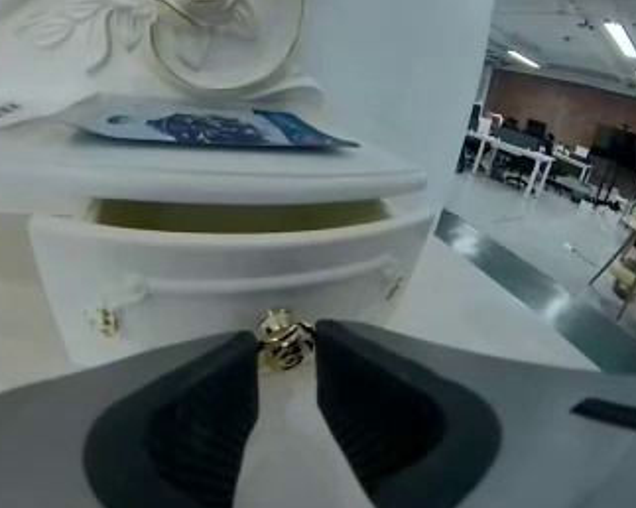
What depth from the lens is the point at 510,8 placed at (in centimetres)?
272.1

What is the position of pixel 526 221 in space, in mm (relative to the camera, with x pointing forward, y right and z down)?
(3373, 2605, -283)

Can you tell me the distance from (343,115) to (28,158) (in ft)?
0.939

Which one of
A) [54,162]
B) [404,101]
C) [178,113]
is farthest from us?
[404,101]

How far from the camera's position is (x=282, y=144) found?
13.6 cm

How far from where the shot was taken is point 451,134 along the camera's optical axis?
38.8cm

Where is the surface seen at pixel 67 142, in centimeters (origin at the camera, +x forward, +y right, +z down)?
(8.9, -10.0, -3.9)

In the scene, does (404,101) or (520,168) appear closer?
(404,101)

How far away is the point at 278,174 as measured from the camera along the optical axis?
0.112 meters

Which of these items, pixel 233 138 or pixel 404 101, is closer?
pixel 233 138

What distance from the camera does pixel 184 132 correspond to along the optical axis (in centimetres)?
12.2

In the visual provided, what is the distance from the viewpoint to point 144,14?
13.2 cm

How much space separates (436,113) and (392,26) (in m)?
0.135

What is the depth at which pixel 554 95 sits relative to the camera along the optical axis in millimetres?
3783

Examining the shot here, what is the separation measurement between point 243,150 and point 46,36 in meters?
0.173

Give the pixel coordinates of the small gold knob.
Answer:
(282,343)

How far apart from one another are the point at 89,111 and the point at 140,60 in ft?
0.228

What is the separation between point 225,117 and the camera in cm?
16.5
